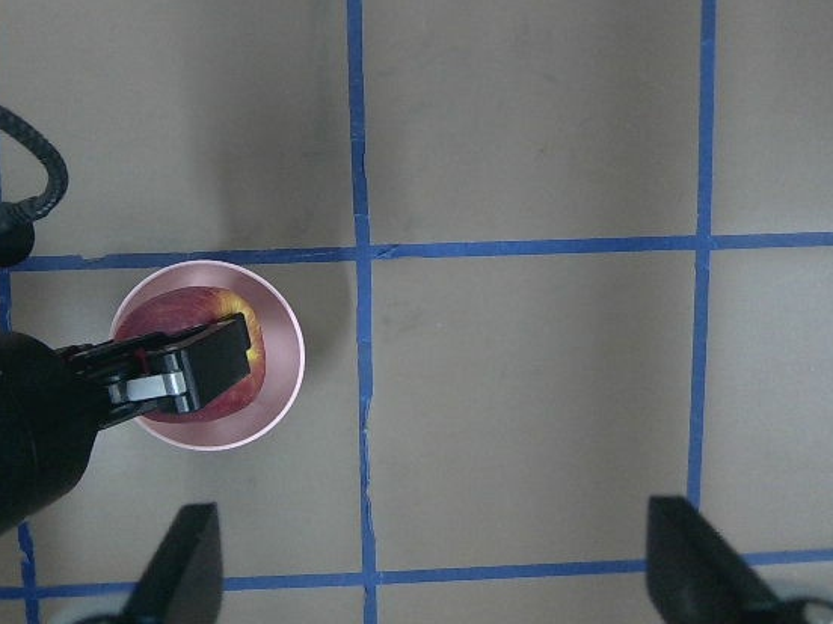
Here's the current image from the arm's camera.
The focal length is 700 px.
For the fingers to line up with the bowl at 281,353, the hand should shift 8 cm to the left.
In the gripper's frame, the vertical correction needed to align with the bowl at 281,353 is 3 cm down.
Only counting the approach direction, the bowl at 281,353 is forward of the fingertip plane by 29 cm.
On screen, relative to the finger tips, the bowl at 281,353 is higher.
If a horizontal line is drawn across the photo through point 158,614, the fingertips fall above it.
